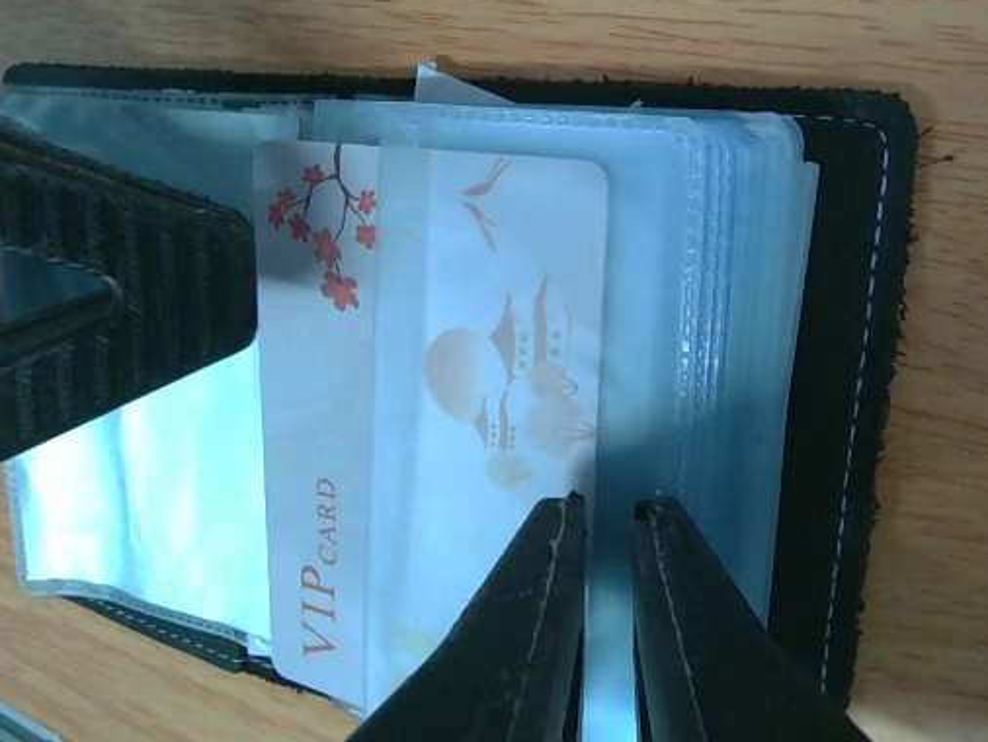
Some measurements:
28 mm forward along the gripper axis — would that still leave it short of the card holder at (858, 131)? no
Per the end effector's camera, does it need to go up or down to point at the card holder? Head up to aim at the card holder.
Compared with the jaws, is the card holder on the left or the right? My answer: right.
